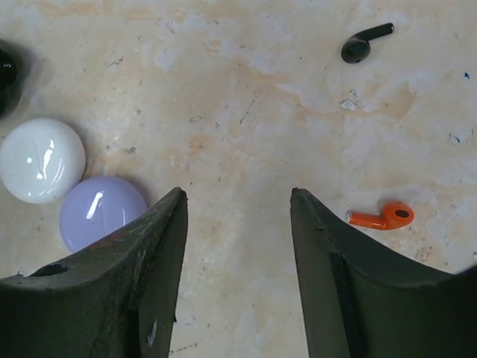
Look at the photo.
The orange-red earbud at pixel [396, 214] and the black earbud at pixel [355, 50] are 8.7 cm apart.
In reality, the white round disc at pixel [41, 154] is 5.0 cm wide.
